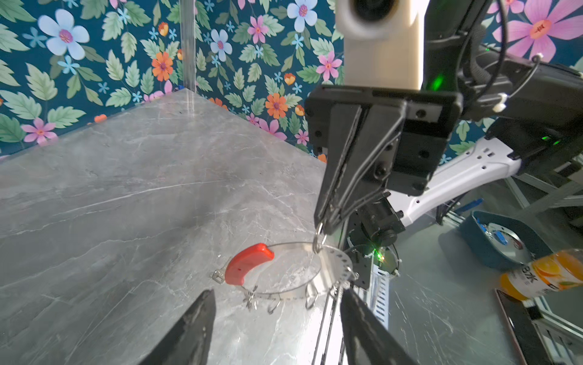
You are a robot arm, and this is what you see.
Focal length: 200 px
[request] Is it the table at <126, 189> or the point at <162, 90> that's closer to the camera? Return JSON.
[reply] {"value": "table at <126, 189>"}
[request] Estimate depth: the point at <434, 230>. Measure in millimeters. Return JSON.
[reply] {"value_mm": 628}
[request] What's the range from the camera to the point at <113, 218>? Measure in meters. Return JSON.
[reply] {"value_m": 0.402}
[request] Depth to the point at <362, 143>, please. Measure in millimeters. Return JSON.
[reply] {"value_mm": 124}
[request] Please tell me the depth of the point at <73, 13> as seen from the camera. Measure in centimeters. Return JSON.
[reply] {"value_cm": 44.3}
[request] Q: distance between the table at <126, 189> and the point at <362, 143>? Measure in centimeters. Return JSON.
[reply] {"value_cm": 50.6}
